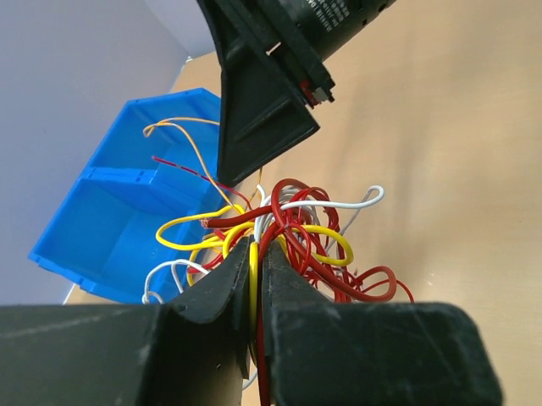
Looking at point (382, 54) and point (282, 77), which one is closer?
point (282, 77)

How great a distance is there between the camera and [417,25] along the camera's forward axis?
47.7 centimetres

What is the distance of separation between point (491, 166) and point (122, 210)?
1.793 ft

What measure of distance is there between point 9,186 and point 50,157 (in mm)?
78

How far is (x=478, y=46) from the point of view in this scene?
40.7 centimetres

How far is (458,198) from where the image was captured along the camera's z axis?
32.9 centimetres

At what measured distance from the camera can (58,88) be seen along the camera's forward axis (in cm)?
57.8

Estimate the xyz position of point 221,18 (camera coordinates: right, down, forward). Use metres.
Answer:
(-0.027, -0.099, 0.172)

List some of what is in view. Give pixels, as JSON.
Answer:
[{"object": "red wire", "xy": [261, 320]}]

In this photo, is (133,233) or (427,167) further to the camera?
(133,233)

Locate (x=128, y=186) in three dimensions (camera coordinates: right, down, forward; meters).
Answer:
(-0.204, -0.030, 0.465)

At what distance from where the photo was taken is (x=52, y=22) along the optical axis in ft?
1.874

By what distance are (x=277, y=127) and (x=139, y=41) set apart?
661 millimetres

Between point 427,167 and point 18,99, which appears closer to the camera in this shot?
point 427,167

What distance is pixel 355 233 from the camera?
0.367 m

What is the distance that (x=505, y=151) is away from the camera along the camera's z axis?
1.077 feet

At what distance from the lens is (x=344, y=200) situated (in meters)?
0.394

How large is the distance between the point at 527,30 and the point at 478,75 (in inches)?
2.93
